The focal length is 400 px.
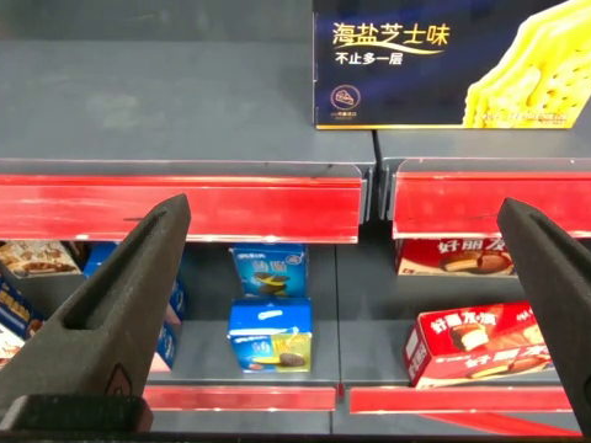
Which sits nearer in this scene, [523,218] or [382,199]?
[523,218]

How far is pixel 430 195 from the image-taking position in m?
0.235

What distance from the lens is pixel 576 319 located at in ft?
0.274

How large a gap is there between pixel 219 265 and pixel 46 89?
15.70 inches

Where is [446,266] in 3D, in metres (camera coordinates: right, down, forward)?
(0.237, 0.071, 0.619)

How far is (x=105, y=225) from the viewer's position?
250 millimetres

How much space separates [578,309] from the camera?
83mm

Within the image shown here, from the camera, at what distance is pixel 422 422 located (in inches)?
22.51

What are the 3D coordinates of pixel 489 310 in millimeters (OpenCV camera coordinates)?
(245, 113, 493)

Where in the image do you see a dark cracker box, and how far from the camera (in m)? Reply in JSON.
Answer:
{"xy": [467, 62], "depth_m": 0.213}

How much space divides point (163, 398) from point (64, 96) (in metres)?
0.420

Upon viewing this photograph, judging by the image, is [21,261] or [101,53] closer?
[101,53]

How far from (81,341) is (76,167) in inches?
7.73

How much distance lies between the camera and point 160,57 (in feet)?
1.014

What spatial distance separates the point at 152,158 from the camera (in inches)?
9.48

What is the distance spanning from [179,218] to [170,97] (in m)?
0.190

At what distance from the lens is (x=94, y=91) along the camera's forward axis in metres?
0.286

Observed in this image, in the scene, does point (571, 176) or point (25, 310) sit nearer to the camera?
point (571, 176)
